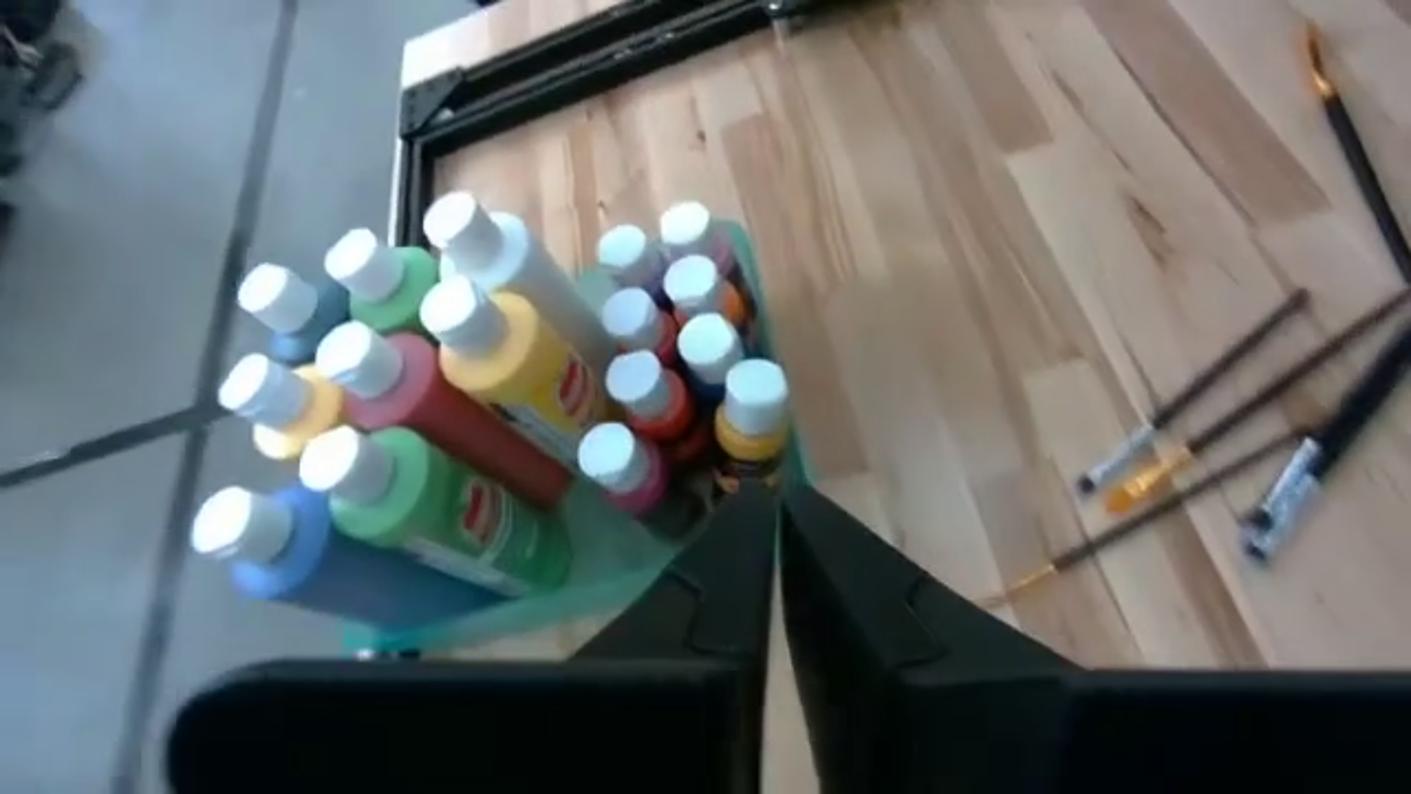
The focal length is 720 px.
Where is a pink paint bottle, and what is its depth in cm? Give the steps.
Location: (620, 459)
Opposite edges: (616, 504), (663, 457)
Span in pixels = sqrt((663 - 616)**2 + (504 - 457)**2) = 66 px
True span ~ 3.1 cm
Depth = focal length * true span / span in pixels = 720 * 3.1 / 66 = 33.8 cm
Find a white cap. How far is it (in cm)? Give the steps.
Location: (276, 296)
Opposite edges: (262, 320), (295, 274)
Span in pixels = sqrt((295 - 262)**2 + (320 - 274)**2) = 57 px
True span ~ 2.6 cm
Depth = focal length * true span / span in pixels = 720 * 2.6 / 57 = 32.8 cm
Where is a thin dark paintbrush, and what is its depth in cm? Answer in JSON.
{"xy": [1094, 477], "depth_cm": 34.2}
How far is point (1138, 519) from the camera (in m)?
0.328
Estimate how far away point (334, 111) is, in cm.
224.4
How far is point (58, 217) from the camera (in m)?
2.477
